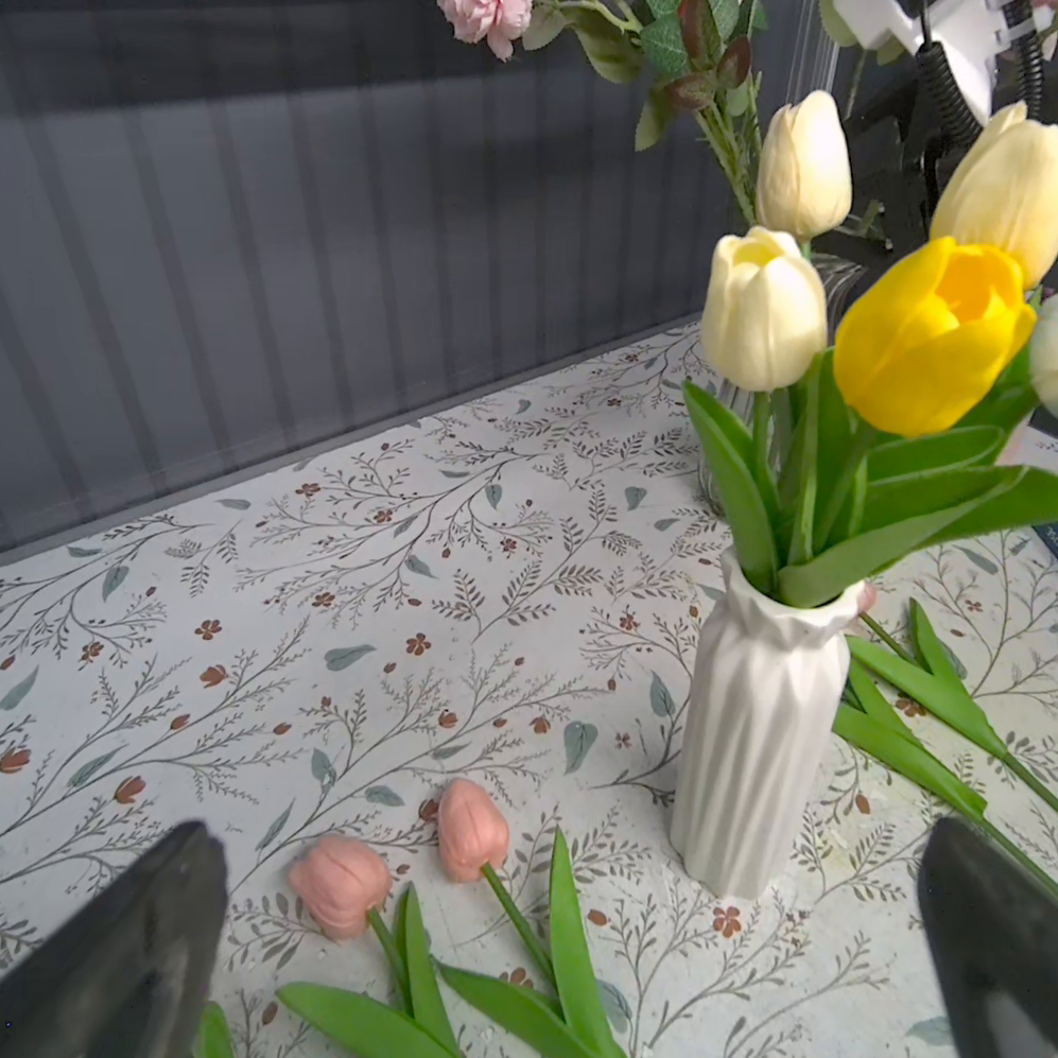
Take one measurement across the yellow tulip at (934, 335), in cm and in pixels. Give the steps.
Real size ≈ 3.1 cm
Edges: (879, 280), (988, 389)
Apparent size = √((988 - 879)² + (389 - 280)²) = 154 px
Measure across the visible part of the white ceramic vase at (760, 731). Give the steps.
Real size ≈ 5.6 cm
Edges: (687, 713), (826, 748)
Apparent size = √((826 - 687)² + (748 - 713)²) = 143 px
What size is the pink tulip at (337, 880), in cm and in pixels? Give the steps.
Real size ≈ 3.8 cm
Edges: (308, 851), (368, 911)
Apparent size = √((368 - 308)² + (911 - 851)²) = 85 px
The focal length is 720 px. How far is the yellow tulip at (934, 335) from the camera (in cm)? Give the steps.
Distance from the camera = focal length × real size / apparent size = 720 × 3.1 / 154 = 14.5 cm
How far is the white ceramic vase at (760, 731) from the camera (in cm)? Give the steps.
Distance from the camera = focal length × real size / apparent size = 720 × 5.6 / 143 = 28.2 cm
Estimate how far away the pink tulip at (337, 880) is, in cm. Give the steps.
Distance from the camera = focal length × real size / apparent size = 720 × 3.8 / 85 = 32.2 cm
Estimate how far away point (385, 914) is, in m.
0.34
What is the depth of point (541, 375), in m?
0.76
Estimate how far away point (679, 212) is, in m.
0.82
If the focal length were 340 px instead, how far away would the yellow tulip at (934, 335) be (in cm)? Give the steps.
Distance from the camera = focal length × real size / apparent size = 340 × 3.1 / 154 = 6.8 cm
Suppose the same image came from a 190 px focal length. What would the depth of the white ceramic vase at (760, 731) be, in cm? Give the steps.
Distance from the camera = focal length × real size / apparent size = 190 × 5.6 / 143 = 7.4 cm
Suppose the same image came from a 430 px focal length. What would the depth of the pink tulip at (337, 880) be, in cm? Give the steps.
Distance from the camera = focal length × real size / apparent size = 430 × 3.8 / 85 = 19.2 cm
